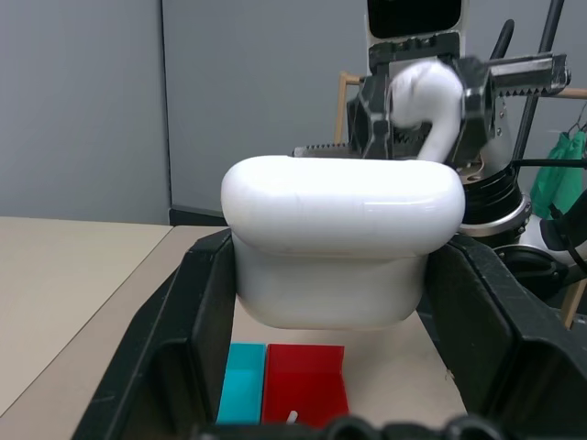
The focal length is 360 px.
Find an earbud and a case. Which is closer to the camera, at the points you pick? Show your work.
Earbud: at (430, 102), depth ~ 11.9 cm
Case: at (344, 242), depth ~ 7.4 cm
Compare the depths: 7.4 < 11.9
Answer: case
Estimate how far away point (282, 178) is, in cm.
7.3
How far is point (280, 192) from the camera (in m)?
0.072
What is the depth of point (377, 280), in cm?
8.7
